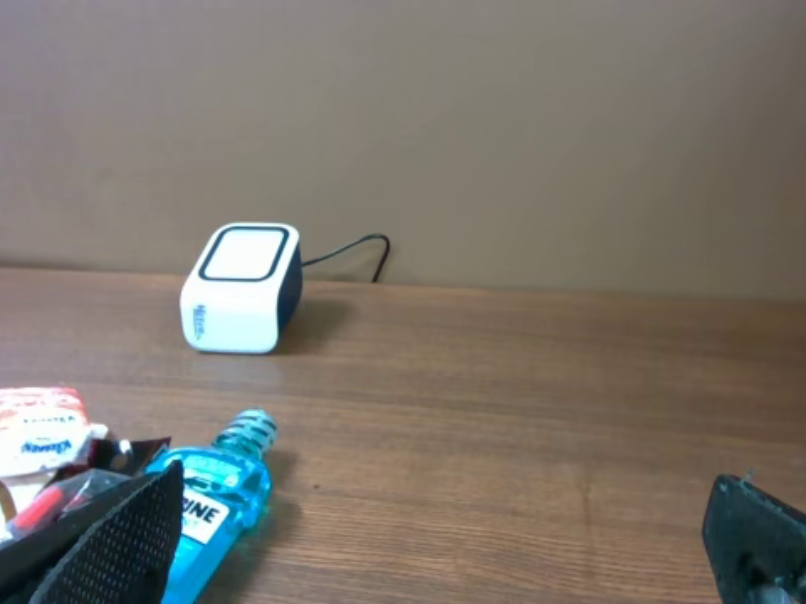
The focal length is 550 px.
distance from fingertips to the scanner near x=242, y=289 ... 42.8 cm
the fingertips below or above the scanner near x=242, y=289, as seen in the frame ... below
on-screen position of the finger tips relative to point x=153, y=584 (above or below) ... above
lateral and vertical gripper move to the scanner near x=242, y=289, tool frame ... left 18.0 cm, down 12.0 cm
